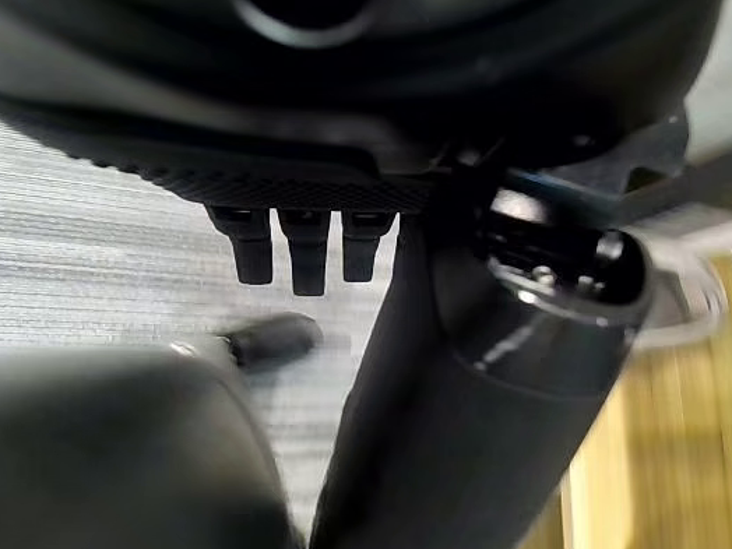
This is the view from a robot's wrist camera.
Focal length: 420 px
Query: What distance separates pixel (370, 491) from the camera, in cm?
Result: That's 7.7 cm.
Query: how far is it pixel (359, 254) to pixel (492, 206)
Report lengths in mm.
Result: 79 mm or so.
